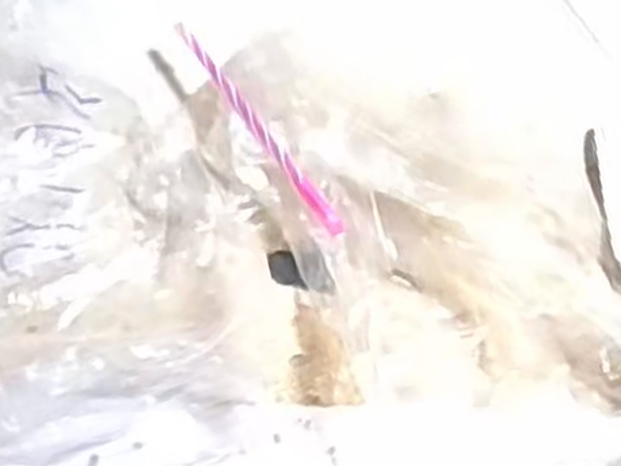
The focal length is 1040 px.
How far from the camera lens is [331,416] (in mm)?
577

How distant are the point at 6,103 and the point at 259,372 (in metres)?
0.221

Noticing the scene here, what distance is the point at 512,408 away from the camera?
0.586m

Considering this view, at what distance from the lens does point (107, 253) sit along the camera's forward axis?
61.2 cm

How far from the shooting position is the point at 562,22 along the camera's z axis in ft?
2.388

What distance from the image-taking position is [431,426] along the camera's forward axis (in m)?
0.577

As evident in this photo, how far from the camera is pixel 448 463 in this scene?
57.1 cm

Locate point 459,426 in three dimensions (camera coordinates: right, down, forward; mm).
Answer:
(82, 105, 581)

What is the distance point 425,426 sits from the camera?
1.890ft

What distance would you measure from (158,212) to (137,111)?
0.075 meters

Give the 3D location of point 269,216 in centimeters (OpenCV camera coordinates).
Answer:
(-2.4, -1.0, 61.7)

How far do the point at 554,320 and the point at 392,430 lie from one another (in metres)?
0.107

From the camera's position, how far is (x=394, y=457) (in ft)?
1.862

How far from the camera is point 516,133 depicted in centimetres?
69.2

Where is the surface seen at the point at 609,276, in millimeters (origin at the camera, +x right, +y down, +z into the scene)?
(175, 25, 612)

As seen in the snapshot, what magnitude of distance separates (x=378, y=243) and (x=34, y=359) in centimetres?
20.0

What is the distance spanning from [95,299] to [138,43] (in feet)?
0.613
